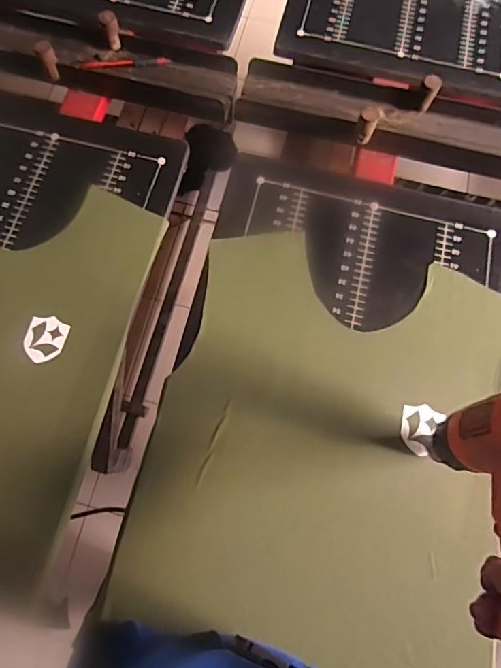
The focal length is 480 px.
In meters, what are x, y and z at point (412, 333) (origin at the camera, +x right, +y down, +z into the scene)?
(0.199, -0.004, 0.606)

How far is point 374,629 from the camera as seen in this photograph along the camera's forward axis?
0.533 metres

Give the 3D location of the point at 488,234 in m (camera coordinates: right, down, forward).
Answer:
(0.315, -0.136, 0.644)

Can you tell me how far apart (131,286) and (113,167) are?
0.173m

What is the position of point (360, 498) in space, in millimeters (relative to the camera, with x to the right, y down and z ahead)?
(122, 180, 566)

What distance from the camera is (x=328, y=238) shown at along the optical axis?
0.632 metres

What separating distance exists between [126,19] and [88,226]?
1.154 ft

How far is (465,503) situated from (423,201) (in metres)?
0.377

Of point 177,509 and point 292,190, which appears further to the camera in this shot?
point 292,190

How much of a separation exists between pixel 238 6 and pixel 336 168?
30.1 cm

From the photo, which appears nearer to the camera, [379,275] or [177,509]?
[177,509]

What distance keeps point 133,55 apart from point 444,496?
0.718 m

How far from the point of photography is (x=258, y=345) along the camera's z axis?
1.939 feet

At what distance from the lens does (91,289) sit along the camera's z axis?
0.598 m

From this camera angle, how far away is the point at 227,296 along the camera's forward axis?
23.54 inches

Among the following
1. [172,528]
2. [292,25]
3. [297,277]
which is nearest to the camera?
[172,528]

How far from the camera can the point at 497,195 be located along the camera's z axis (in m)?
1.527

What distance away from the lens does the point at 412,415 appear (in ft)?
1.913

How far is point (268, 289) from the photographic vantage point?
60.9cm

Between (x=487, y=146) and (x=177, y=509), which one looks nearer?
(x=177, y=509)

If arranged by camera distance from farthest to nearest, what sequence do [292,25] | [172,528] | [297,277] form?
[292,25] > [297,277] > [172,528]

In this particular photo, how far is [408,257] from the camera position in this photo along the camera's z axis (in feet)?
2.032

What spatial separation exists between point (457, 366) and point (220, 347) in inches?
11.34
